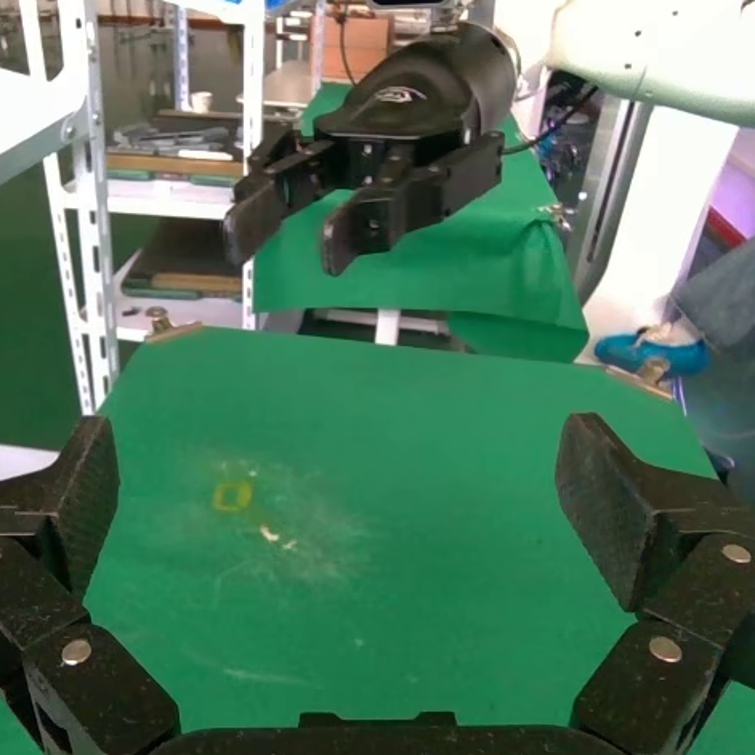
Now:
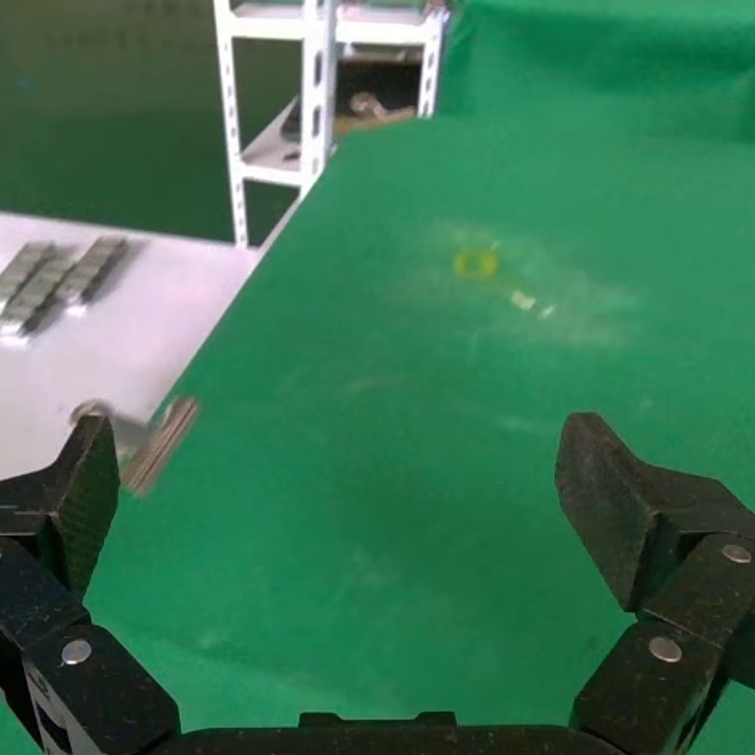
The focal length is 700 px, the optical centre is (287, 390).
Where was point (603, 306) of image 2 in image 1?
[337, 537]
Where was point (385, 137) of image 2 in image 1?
[171, 350]
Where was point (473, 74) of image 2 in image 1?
[283, 253]
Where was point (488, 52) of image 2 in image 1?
[294, 235]
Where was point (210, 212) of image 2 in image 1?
[55, 356]
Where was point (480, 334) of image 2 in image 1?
[226, 575]
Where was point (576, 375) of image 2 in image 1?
[304, 614]
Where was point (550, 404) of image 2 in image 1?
[277, 648]
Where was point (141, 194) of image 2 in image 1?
out of view
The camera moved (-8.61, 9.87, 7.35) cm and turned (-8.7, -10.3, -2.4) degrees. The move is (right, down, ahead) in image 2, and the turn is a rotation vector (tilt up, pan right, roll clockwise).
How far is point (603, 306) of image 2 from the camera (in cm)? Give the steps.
Match in image 1: (337, 537)
Lens distortion: small
Without the rotation = (337, 537) rotated by (8.7, 10.3, 2.4) degrees = (460, 436)
Shift in x = 460 - 603 = -143 px
Pixels from centre = 460 - 287 = 173 px
Depth = (focal length * move right - pixels from centre * move ahead) / shift = (700 * (-8.61) - 173 * 7.35) / (-143) = (-6027 - 1271.55) / (-143) = -7298.55 / (-143) = 51.0 cm
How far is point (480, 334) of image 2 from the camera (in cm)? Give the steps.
Match in image 1: (226, 575)
Lens distortion: small
Without the rotation = (226, 575) rotated by (8.7, 10.3, 2.4) degrees = (347, 465)
Shift in x = 347 - 480 = -133 px
Pixels from centre = 347 - 287 = 60 px
Depth = (focal length * move right - pixels from centre * move ahead) / shift = (700 * (-8.61) - 60 * 7.35) / (-133) = (-6027 - 441) / (-133) = -6468 / (-133) = 48.6 cm
